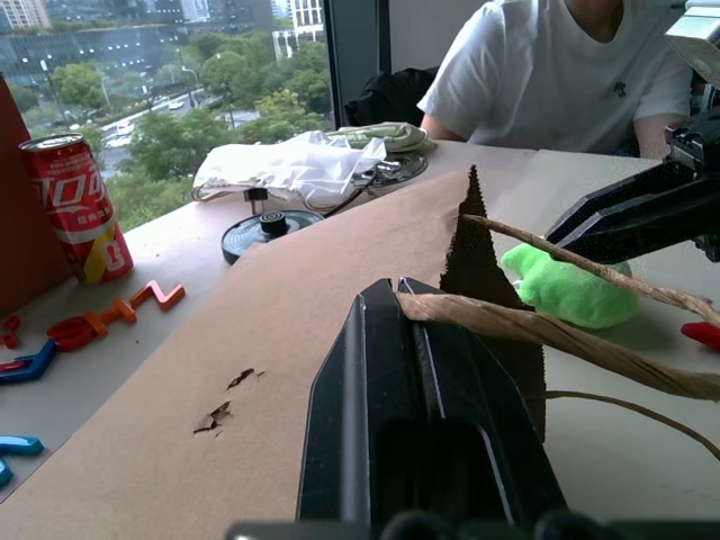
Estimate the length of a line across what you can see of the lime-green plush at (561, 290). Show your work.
Real span ≈ 9.7 cm
Opposite edges: (503, 264), (626, 320)
Span in the image = sqrt((626 - 503)^2 + (320 - 264)^2) = 135 px
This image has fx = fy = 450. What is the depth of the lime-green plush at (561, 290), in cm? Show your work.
Depth = focal length * real span / span in the image = 450 * 9.7 / 135 = 32.3 cm
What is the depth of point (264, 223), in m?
0.482
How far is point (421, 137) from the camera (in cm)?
74.6
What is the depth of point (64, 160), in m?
0.399
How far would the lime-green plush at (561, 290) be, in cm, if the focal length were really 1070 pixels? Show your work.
Depth = focal length * real span / span in the image = 1070 * 9.7 / 135 = 76.9 cm
